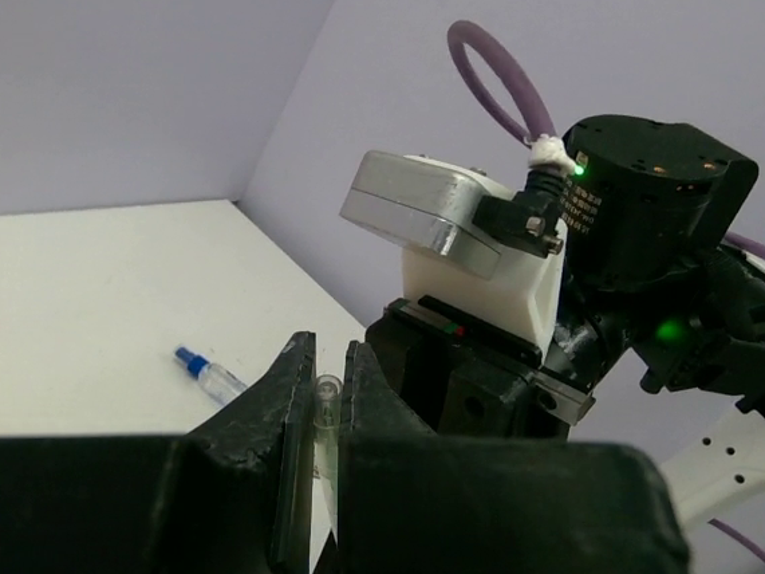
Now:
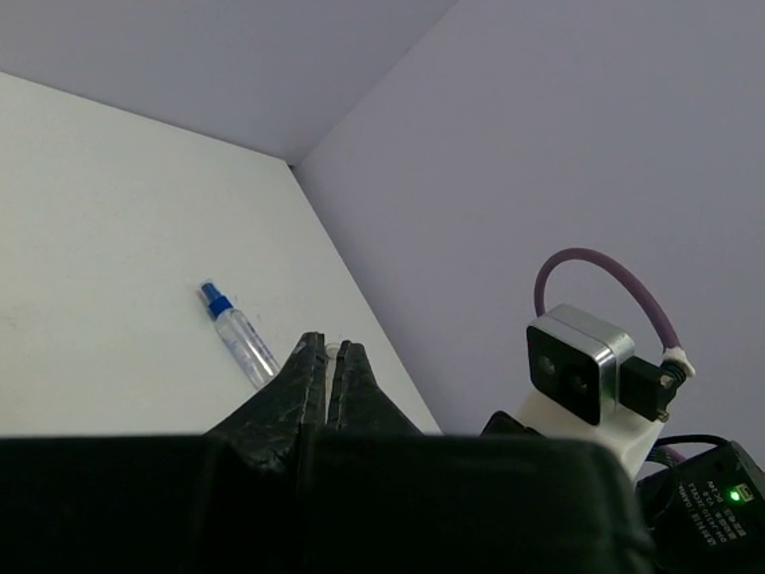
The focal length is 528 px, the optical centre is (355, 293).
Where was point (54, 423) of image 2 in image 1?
hidden
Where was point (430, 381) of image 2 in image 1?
hidden
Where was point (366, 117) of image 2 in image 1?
[290, 134]
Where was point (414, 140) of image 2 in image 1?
[340, 142]
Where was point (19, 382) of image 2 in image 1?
hidden
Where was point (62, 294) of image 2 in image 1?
[45, 406]
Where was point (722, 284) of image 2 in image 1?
hidden
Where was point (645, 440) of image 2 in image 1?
moved
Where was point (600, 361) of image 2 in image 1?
moved
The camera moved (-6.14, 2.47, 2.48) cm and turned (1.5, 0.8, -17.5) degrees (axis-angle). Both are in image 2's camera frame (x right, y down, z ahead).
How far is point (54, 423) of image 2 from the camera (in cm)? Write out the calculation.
Match in image 1: hidden, so can't triangulate
Depth by eye ≈ 38.7 cm
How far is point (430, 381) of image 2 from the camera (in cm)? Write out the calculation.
Match in image 1: hidden, so can't triangulate
Depth by eye ≈ 85.4 cm
